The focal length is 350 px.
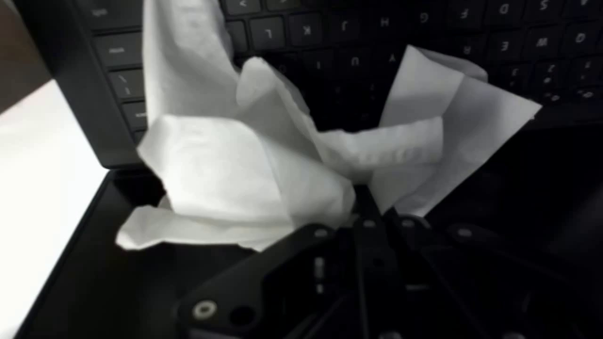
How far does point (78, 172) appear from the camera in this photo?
219 mm

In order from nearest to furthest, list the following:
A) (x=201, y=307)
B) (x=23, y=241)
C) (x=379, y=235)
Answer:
1. (x=201, y=307)
2. (x=379, y=235)
3. (x=23, y=241)

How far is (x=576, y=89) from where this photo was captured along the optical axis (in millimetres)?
187

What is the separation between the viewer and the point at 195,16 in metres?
0.16

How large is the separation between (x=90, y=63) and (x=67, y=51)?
1.1 cm

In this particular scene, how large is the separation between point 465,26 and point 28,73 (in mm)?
217

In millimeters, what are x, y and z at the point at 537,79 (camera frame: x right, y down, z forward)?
(124, -48, 184)

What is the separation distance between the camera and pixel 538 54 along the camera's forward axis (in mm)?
176

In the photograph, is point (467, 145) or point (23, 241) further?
point (23, 241)

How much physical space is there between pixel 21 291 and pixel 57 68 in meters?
0.21

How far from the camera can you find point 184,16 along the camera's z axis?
157 mm

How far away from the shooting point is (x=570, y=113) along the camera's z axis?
196mm

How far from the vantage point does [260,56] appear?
175 mm

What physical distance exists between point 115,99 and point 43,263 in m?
0.17

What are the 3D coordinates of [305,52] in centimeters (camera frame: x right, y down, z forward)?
(0.1, -6.0, 17.4)

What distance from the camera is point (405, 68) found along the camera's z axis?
168 millimetres

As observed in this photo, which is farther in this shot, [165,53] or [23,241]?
[23,241]

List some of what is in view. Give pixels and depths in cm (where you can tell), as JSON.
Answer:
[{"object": "crumpled white tissue", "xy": [222, 165]}, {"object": "keyboard", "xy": [306, 28], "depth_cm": 16.7}]
